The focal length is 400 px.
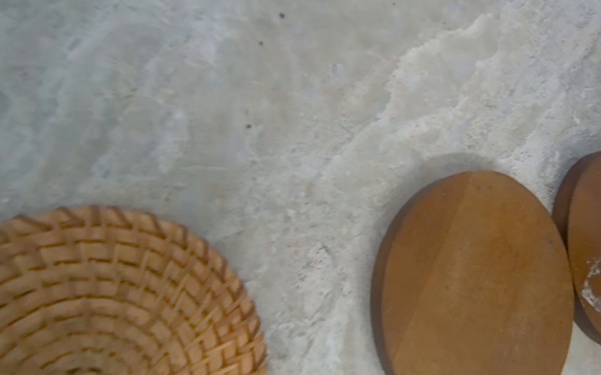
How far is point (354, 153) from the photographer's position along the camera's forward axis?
0.169 metres

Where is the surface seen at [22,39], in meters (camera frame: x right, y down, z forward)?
(-0.084, -0.043, 0.146)

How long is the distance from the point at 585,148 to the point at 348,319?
0.564 ft

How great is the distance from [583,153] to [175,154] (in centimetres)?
21.6

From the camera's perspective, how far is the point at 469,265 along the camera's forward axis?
0.163m

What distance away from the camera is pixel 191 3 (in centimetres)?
16.0

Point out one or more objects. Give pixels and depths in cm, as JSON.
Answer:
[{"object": "rattan", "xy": [43, 361], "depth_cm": 13.3}, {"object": "plain disc", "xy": [479, 301], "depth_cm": 16.2}]

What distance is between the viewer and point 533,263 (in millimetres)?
173

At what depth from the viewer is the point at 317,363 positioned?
0.506 ft

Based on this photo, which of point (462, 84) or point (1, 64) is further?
point (462, 84)

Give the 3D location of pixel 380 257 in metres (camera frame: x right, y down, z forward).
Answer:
(0.033, 0.027, 0.159)

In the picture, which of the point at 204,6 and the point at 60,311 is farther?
the point at 204,6

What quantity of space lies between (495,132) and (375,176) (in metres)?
0.075

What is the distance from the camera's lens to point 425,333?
154 mm

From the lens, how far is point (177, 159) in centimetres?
15.3

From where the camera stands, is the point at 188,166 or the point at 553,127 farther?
the point at 553,127

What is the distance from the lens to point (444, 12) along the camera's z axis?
19.1 cm

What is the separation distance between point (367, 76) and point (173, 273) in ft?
0.348
